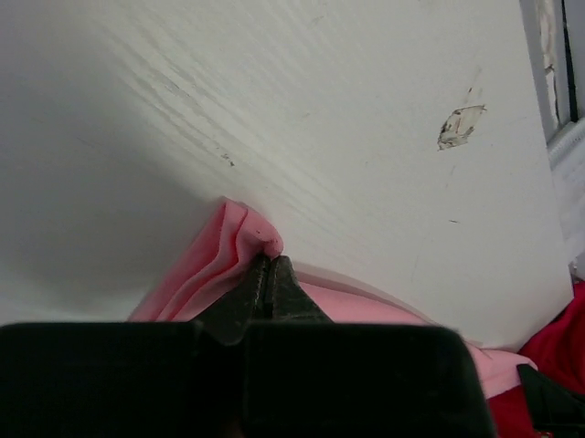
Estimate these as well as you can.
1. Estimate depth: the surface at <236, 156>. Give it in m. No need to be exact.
0.12
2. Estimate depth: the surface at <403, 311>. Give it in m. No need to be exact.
0.25
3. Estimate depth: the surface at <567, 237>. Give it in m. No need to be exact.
0.43
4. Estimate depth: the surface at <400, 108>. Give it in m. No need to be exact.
0.15
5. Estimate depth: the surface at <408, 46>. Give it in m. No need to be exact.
0.13
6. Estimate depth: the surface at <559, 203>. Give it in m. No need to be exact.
0.35
